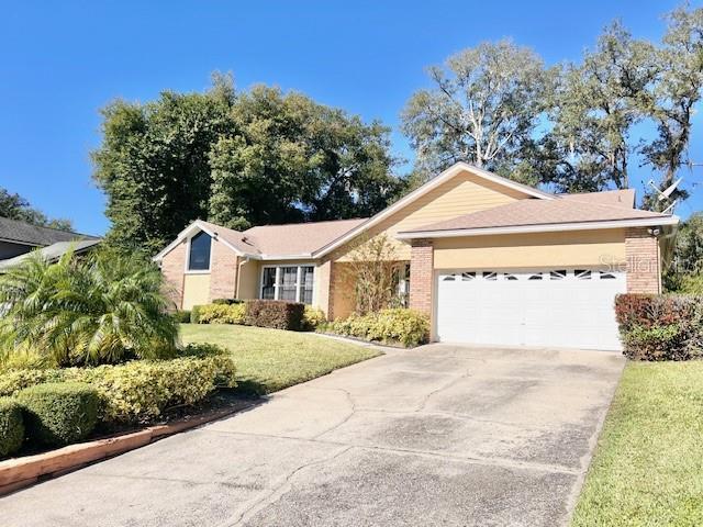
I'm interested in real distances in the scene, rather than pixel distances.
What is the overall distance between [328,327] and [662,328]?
10.7 metres

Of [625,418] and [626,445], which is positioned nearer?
[626,445]

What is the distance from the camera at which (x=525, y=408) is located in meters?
7.56

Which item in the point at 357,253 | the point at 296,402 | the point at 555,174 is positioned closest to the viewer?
the point at 296,402

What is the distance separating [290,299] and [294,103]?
2259cm

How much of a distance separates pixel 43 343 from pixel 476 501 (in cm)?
625

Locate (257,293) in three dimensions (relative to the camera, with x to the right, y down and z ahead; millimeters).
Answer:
(-4211, 1354, 23406)

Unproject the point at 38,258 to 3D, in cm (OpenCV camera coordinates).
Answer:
(-485, -8, 810)

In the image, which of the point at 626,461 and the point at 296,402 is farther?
the point at 296,402

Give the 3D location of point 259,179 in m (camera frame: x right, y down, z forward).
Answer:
(-5.91, -5.42, 33.66)

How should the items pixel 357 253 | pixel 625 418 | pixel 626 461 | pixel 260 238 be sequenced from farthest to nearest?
1. pixel 260 238
2. pixel 357 253
3. pixel 625 418
4. pixel 626 461

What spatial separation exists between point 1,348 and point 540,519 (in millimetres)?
7064

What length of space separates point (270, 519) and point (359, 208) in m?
37.4

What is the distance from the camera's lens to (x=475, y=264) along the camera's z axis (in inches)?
622

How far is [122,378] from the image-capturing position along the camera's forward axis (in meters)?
6.81

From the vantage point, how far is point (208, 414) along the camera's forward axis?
25.2 ft

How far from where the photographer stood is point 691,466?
4.70 m

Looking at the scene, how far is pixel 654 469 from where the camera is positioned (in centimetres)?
468

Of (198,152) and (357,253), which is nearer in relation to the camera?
(357,253)

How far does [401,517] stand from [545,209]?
13.7 metres

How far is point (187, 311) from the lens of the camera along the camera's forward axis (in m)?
23.0

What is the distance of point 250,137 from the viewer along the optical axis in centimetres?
3634

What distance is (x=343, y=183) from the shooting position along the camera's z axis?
4206 centimetres
